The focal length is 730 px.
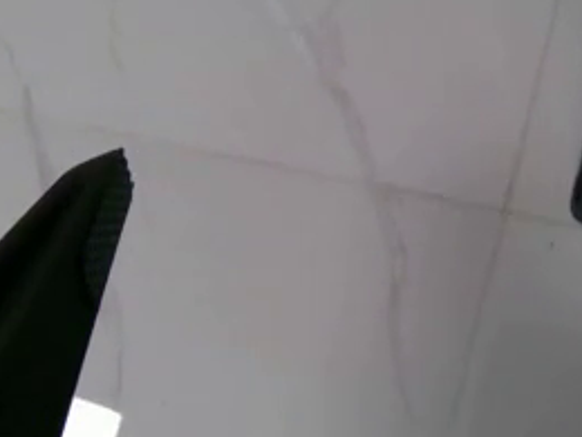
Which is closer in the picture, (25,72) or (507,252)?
(507,252)

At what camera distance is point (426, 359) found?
71.9cm

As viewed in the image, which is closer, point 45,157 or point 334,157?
point 334,157

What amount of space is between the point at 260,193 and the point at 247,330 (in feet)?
0.50

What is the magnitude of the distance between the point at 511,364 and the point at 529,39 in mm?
348

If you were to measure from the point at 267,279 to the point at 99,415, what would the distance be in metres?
0.24

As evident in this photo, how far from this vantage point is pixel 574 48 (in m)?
0.75

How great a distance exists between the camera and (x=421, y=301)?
73.5 centimetres

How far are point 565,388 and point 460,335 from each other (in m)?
0.11

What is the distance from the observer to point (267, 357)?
2.536 ft

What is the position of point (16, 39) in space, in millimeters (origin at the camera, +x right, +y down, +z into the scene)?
(-375, -246, 1018)

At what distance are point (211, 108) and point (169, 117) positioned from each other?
56 millimetres

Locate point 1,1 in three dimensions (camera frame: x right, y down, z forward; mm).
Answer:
(-409, -308, 1049)

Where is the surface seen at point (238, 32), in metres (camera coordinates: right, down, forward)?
(-0.065, -0.230, 0.901)

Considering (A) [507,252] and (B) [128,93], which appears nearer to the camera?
(A) [507,252]

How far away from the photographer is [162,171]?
87.9 cm

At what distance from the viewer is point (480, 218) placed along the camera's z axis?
737 millimetres

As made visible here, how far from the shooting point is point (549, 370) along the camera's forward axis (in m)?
0.68

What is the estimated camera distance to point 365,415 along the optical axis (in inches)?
28.45

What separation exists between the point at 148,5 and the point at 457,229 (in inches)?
20.06

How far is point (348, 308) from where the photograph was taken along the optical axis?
0.76 meters
